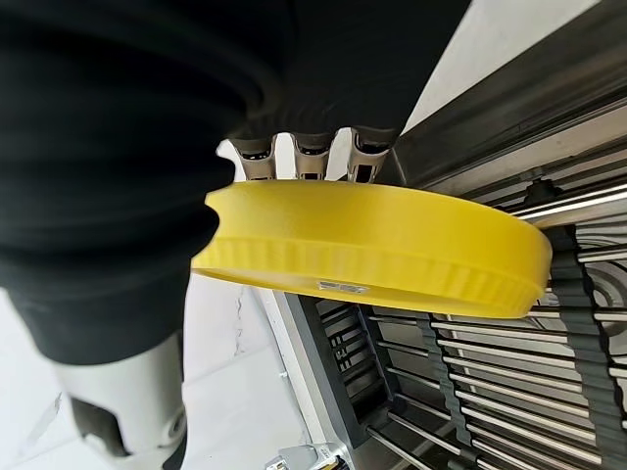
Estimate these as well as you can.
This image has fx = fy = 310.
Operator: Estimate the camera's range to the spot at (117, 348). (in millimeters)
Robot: 60
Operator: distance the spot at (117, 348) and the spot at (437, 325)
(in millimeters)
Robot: 317
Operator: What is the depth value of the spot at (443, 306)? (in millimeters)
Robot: 244
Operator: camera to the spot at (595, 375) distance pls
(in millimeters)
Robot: 198
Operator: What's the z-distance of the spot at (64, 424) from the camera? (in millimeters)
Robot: 401
